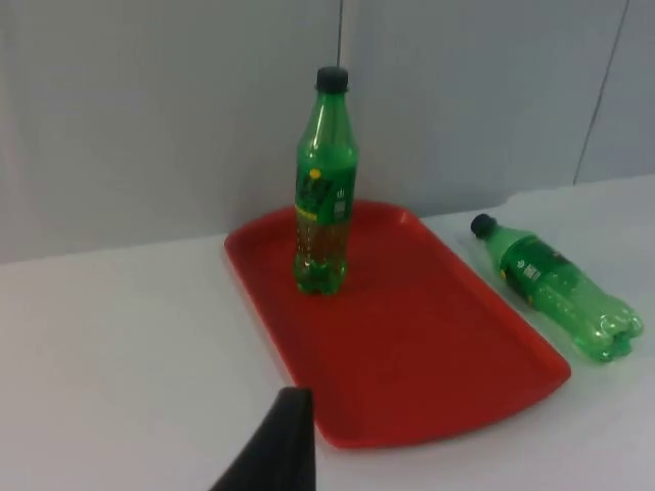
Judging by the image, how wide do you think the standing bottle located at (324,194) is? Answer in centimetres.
around 5.6 centimetres

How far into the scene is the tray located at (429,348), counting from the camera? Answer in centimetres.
around 62.0 centimetres

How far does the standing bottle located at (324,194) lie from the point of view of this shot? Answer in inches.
around 23.6 inches

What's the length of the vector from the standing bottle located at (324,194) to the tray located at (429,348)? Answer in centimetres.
around 18.3 centimetres

